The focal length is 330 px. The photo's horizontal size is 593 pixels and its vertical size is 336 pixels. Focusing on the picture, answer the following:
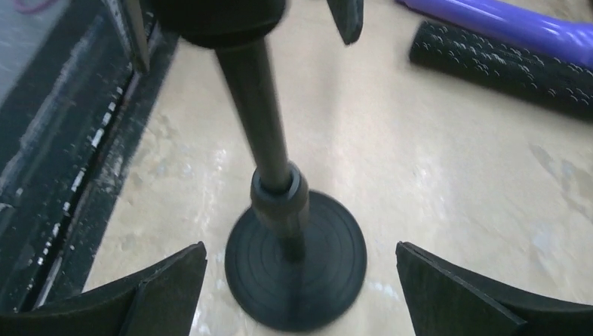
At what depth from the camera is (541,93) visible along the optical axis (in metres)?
0.291

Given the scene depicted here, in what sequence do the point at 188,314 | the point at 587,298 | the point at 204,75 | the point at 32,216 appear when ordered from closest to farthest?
the point at 188,314
the point at 587,298
the point at 32,216
the point at 204,75

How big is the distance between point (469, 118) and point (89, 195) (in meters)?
0.360

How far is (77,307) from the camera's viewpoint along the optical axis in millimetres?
71

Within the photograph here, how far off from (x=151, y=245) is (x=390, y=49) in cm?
30.5

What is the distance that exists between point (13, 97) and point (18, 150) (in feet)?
0.220

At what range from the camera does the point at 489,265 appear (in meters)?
0.249

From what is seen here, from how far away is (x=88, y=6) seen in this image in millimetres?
396

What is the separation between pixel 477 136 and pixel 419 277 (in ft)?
0.768

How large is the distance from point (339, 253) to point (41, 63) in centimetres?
37.0

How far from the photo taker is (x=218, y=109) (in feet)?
1.078

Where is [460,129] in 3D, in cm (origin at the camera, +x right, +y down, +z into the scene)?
(15.5, -3.6, 30.4)

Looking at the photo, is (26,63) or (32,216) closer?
(32,216)

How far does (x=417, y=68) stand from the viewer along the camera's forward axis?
13.37 inches

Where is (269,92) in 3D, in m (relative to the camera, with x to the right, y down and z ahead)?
(-0.006, -0.017, 0.076)

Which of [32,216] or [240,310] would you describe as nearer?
[240,310]

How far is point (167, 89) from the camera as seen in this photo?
13.55 inches

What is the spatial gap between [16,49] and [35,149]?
0.463ft

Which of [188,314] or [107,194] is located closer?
[188,314]

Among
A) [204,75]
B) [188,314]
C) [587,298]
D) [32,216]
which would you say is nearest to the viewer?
[188,314]

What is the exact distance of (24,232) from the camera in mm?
276

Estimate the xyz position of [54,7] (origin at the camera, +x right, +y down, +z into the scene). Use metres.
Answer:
(-0.287, -0.190, 0.396)

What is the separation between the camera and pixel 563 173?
280 millimetres
